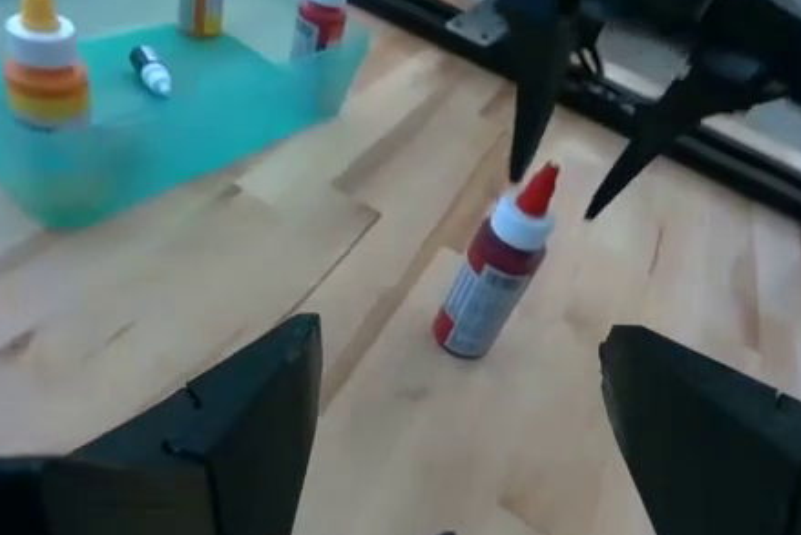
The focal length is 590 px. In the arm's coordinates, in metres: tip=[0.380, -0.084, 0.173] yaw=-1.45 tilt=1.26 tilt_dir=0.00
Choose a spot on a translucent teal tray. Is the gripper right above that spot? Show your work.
Translucent teal tray: at (219, 97)
Where the gripper would land: below the picture
Gap right in the picture ≈ -0.091 m
Gap up in the picture ≈ 0.240 m
Picture right, in the arm's axes = (cos(yaw), sin(yaw)) = (cos(-1.45), sin(-1.45)) = (0.121, -0.993)
Picture up, in the arm's axes = (-sin(yaw), cos(yaw)) = (0.993, 0.121)
Move = gap right · picture right + gap up · picture up = -0.091 · (0.121, -0.993) + 0.240 · (0.993, 0.121) = (0.227, 0.119) m
Goal = tip + move = (0.380, -0.084) + (0.227, 0.119) = (0.607, 0.035) m
Length of the move = √(0.227² + 0.119²) = 0.256 m
Lined up (within 0.02 m)? 0.256 ≥ 0.02, so no
